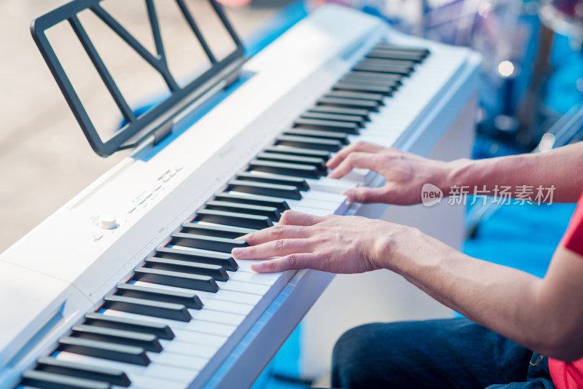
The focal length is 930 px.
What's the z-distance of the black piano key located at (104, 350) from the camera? 80.6 cm
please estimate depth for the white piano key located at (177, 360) 80.0 cm
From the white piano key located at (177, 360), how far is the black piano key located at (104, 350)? 6.4 cm
